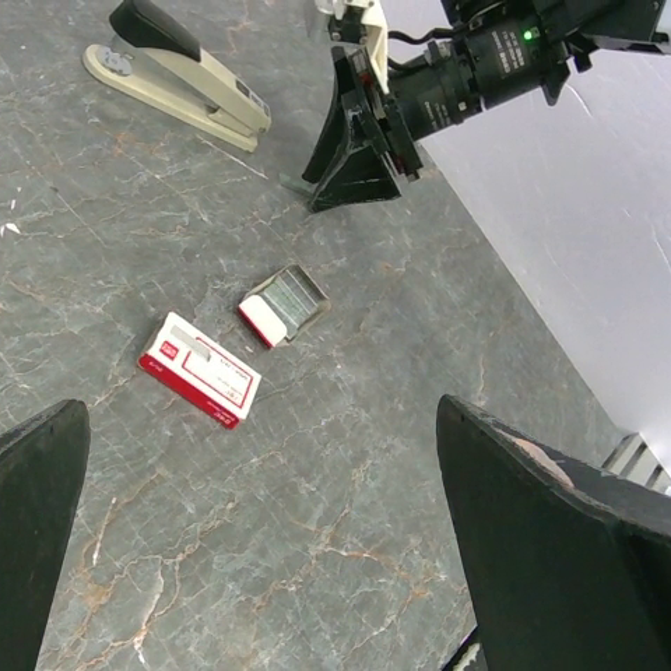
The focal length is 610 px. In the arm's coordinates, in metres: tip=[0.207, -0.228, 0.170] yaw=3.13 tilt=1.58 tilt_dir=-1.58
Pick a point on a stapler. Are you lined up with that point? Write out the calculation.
Stapler: at (153, 63)
Where the gripper would land if it went straight down: (45, 586)
Offset right in the image ≈ -0.013 m (measured parallel to the ground, though from here the point appears right of the landing spot)
Offset up in the image ≈ 0.395 m
Image right, in the arm's axes = (cos(yaw), sin(yaw)) = (cos(3.13), sin(3.13)) = (-1.000, 0.012)
Image up, in the arm's axes = (-sin(yaw), cos(yaw)) = (-0.012, -1.000)
Move = offset right * image right + offset up * image up = -0.013 * (-1.000, 0.012) + 0.395 * (-0.012, -1.000) = (0.008, -0.395) m
Goal = tip + move = (0.207, -0.228) + (0.008, -0.395) = (0.215, -0.623) m
Length of the move = sqrt(0.008^2 + (-0.395)^2) = 0.395 m
Lined up (within 0.02 m)? 0.395 >= 0.02, so no
